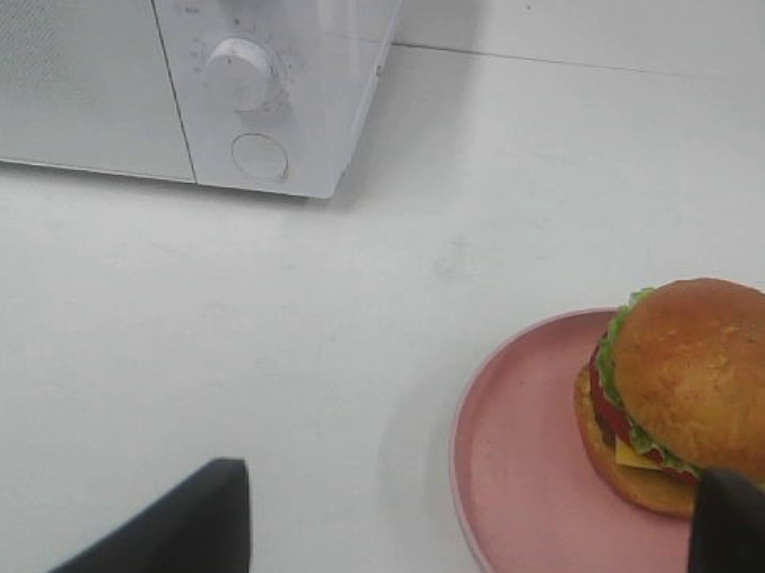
Quick check: is the burger at [710, 391] to the left of the end effector? (yes/no)
no
Answer right or left: which side of the pink plate at [521, 485] is the gripper on in the image?
left
Does a 40 centimeters forward stroke of the gripper leave the fingertips short of the burger at [710, 391]? (yes/no)
no
Picture-wise, does getting the burger at [710, 391] to the pink plate at [521, 485] require moving it down or up?
down
